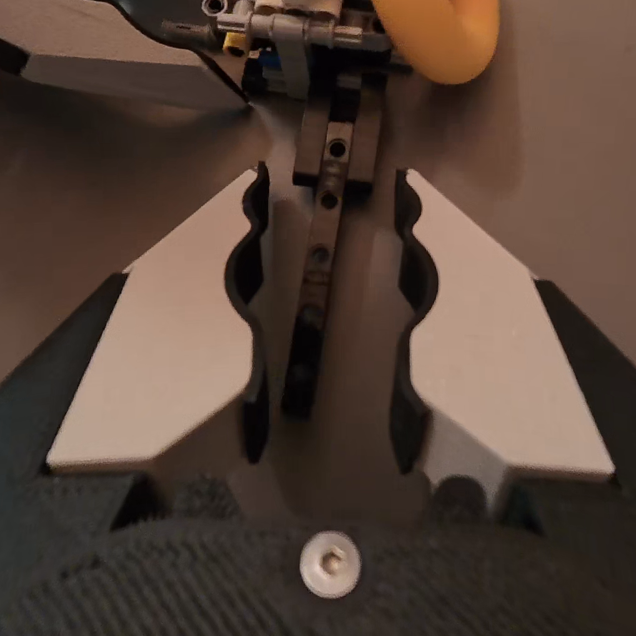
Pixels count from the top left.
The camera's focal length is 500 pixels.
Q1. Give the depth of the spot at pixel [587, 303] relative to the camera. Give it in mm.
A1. 149

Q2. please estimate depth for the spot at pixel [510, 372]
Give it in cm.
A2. 7.7

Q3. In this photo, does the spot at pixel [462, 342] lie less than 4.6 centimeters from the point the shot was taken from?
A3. Nope

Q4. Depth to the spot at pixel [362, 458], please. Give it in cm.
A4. 15.2

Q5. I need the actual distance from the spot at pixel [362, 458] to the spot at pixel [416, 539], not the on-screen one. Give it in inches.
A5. 3.8

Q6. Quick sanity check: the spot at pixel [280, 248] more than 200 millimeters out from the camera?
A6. Nope

